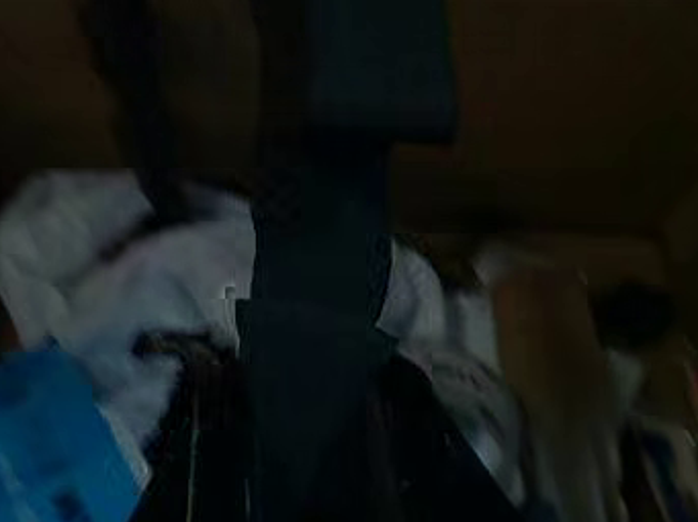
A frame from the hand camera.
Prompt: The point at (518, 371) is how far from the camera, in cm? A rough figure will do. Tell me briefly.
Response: The point at (518, 371) is at a depth of 31 cm.

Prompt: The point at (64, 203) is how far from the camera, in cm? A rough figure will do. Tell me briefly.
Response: The point at (64, 203) is at a depth of 34 cm.

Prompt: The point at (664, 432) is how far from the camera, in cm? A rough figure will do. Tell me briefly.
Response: The point at (664, 432) is at a depth of 35 cm.

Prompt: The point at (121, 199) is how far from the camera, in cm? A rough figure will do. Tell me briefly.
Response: The point at (121, 199) is at a depth of 34 cm.

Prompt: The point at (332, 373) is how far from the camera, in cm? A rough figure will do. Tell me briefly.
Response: The point at (332, 373) is at a depth of 9 cm.

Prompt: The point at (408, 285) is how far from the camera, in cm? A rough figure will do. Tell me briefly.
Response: The point at (408, 285) is at a depth of 33 cm.

